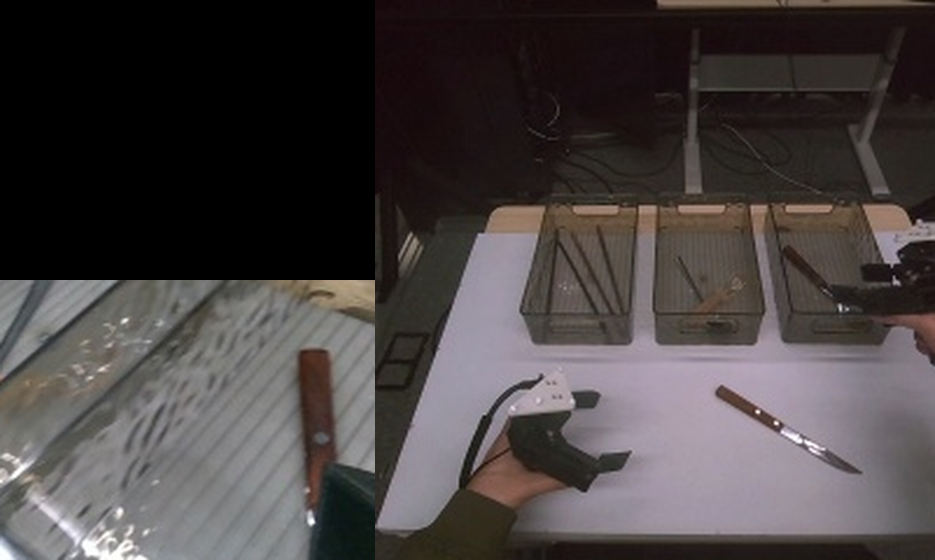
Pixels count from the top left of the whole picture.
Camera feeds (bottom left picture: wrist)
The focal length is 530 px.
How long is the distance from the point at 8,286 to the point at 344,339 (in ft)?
0.722

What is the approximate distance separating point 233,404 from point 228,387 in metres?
0.012

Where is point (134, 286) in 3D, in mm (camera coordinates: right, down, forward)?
(-25, -61, 245)

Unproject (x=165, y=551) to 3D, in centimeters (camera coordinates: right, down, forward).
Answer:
(-1.0, 5.9, 23.3)

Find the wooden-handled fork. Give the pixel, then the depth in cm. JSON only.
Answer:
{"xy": [318, 428], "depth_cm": 26.9}

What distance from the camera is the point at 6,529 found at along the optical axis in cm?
16.6

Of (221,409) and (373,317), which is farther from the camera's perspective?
(373,317)

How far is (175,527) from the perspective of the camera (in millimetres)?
241

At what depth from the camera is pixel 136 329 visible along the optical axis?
0.265 m

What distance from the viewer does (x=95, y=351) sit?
241mm

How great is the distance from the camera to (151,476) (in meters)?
0.256

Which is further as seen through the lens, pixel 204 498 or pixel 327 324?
pixel 327 324

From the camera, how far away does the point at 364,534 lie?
0.293 ft

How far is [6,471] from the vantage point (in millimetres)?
221

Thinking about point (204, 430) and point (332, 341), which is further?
point (332, 341)

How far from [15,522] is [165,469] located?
3.90 inches

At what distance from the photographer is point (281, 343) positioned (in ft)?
1.045

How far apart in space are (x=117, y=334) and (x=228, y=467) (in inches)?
3.30
